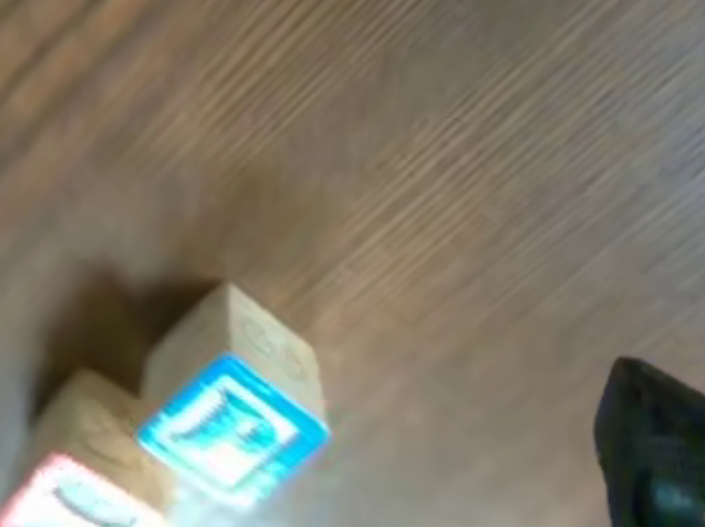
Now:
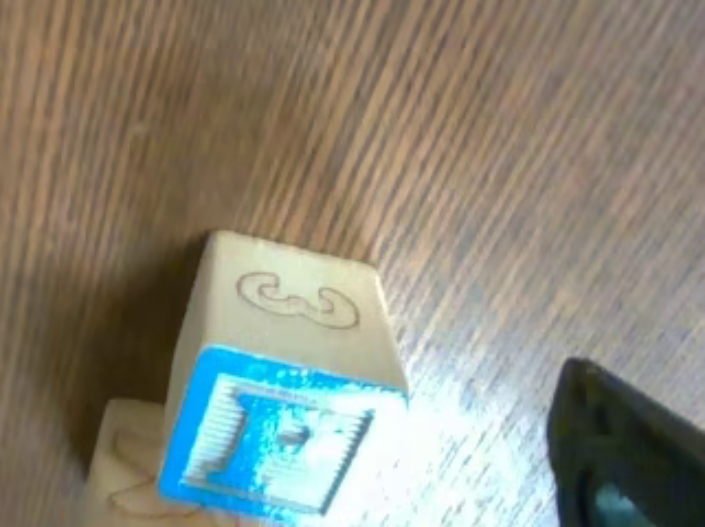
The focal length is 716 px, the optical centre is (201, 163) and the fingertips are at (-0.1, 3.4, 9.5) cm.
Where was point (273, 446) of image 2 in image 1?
[230, 437]
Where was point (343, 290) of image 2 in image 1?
[296, 353]
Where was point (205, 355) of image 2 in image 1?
[221, 359]
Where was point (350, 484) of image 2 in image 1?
[260, 478]
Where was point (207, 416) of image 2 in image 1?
[199, 400]
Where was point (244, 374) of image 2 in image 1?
[239, 381]
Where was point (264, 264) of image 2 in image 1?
[256, 316]
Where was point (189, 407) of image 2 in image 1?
[190, 390]
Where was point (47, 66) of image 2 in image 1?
[180, 134]
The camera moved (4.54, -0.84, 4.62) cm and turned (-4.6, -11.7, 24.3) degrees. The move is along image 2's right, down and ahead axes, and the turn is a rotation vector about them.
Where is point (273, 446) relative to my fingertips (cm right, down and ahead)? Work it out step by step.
Same point in image 1: (230, 437)
Lens distortion: small
Without the rotation = (230, 437) rotated by (4.6, 11.7, -24.3) degrees = (475, 318)
Disparity in x = 475 − 273 = 202 px
Pixels from centre = 475 − 201 = 274 px
Depth = (focal length × move right − pixels from centre × move ahead) ÷ disparity = (716 × 4.54 − 274 × 4.62) ÷ 202 = (3250.64 − 1265.88) ÷ 202 = 1984.76 ÷ 202 = 9.8 cm
Right of the camera = (x − centre x) × depth ÷ focal length = (273 − 201) × 9.8 ÷ 716 = 1.0 cm
Down from the camera = (y − centre y) × depth ÷ focal length = (446 − 163) × 9.8 ÷ 716 = 3.9 cm
Offset = (right, down, depth) − fingertips = (1.0, 3.9, 9.8) − (-0.1, 3.4, 9.5) = (1.1, 0.5, 0.3) cm
Would the fingertips close on that exact spot? yes
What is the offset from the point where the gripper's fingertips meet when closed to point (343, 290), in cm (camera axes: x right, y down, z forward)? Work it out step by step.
Same point in image 1: (296, 353)
Lens distortion: small
Without the rotation = (296, 353) rotated by (4.6, 11.7, -24.3) degrees = (507, 214)
Disparity in x = 507 − 343 = 164 px
Pixels from centre = 507 − 201 = 306 px
Depth = (focal length × move right − pixels from centre × move ahead) ÷ disparity = (716 × 4.54 − 306 × 4.62) ÷ 164 = (3250.64 − 1413.72) ÷ 164 = 1836.92 ÷ 164 = 11.2 cm
Right of the camera = (x − centre x) × depth ÷ focal length = (343 − 201) × 11.2 ÷ 716 = 2.2 cm
Down from the camera = (y − centre y) × depth ÷ focal length = (290 − 163) × 11.2 ÷ 716 = 2.0 cm
Offset = (right, down, depth) − fingertips = (2.2, 2.0, 11.2) − (-0.1, 3.4, 9.5) = (2.3, -1.4, 1.7) cm
Would the fingertips close on that exact spot? no
